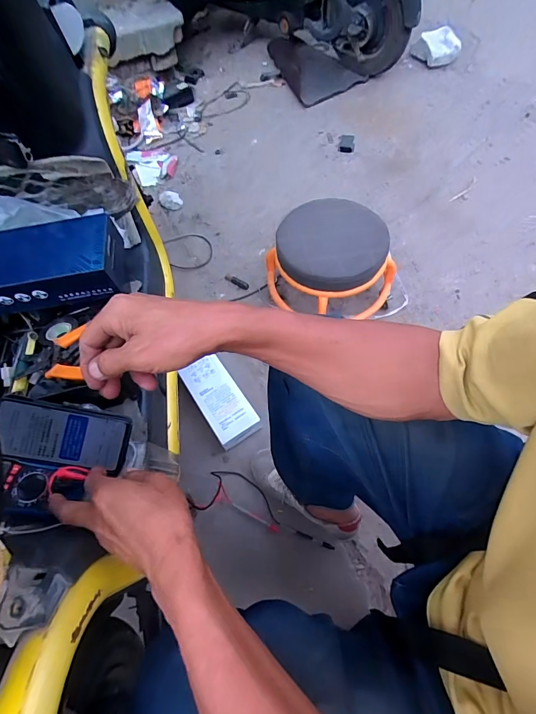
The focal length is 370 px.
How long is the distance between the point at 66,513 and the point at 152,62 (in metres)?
1.571

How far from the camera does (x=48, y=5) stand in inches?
20.29

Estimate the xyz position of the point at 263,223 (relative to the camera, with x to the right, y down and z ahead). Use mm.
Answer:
(-14, -432, 1194)

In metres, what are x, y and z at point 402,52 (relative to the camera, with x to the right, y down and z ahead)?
(0.529, -1.199, 1.454)

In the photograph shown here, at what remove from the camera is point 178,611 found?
0.908 ft

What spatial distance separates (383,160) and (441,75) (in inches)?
22.65

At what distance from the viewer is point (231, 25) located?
149.7 centimetres

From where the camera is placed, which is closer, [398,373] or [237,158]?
[398,373]

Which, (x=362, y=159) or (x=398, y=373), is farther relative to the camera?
(x=362, y=159)

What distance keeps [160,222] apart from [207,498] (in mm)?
855

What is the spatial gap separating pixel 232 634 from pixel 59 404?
0.354 metres

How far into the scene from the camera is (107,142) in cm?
61.2

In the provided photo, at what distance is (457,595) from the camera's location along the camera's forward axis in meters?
0.383

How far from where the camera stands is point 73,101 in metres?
0.548

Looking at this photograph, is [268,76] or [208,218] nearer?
[208,218]

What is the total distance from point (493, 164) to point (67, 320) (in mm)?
1420

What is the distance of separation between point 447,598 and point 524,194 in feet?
4.274

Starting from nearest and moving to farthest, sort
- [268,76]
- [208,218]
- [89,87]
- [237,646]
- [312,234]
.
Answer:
[237,646] → [89,87] → [312,234] → [208,218] → [268,76]

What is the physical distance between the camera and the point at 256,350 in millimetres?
337

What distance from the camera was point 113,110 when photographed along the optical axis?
1.305m

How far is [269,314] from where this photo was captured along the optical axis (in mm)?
327

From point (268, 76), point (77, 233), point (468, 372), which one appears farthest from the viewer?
point (268, 76)

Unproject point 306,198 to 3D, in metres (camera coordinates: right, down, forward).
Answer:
(0.129, -0.537, 1.249)
